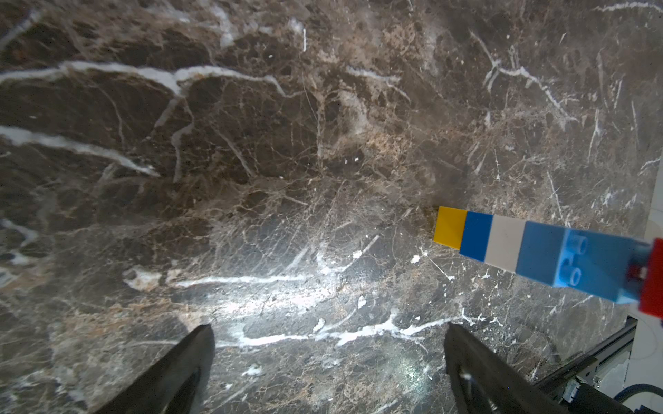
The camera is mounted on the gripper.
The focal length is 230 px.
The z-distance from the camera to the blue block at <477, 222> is 0.17m.
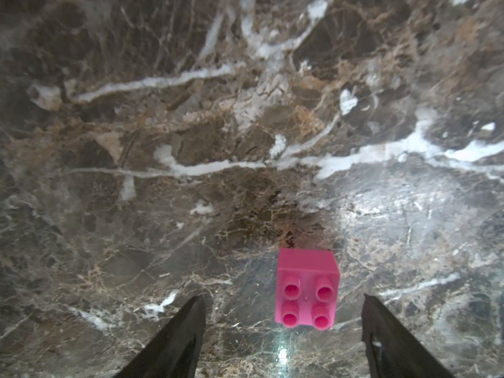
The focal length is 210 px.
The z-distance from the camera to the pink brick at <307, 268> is 0.10m.
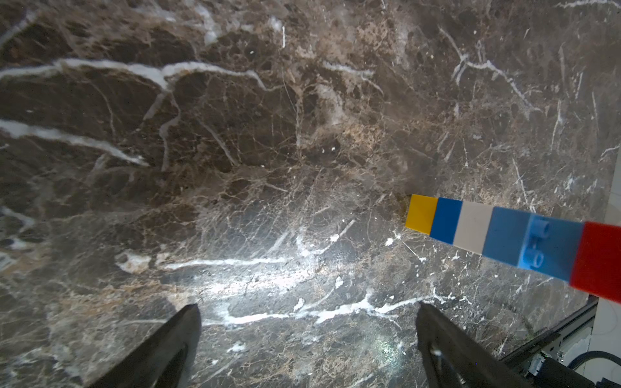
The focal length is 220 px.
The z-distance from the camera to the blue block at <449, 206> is 0.17m.
